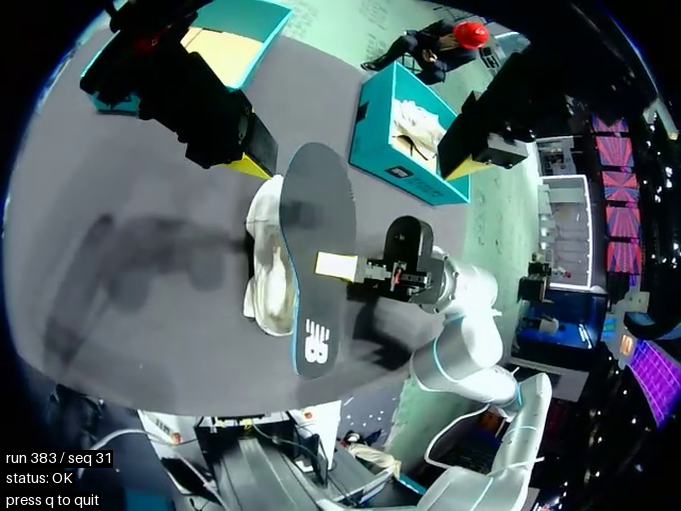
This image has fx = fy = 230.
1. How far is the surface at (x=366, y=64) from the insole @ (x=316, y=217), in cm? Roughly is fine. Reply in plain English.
My estimate is 213 cm.
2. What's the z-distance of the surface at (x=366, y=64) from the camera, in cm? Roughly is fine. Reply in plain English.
149 cm from the camera.
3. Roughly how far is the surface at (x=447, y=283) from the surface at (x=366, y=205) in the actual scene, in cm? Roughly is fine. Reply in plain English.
Around 32 cm.
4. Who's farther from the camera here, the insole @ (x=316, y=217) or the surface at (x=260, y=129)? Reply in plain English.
The farther one is the insole @ (x=316, y=217).
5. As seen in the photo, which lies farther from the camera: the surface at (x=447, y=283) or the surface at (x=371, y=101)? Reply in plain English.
Farther: the surface at (x=371, y=101)
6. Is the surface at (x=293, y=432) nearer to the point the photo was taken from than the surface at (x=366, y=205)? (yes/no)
No.
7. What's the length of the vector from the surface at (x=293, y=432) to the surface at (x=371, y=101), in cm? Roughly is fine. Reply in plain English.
Somewhere around 117 cm.
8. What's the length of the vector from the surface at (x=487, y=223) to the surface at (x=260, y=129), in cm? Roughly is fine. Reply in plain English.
It comes to 350 cm.
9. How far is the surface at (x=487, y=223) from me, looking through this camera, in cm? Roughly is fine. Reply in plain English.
Its depth is about 285 cm.
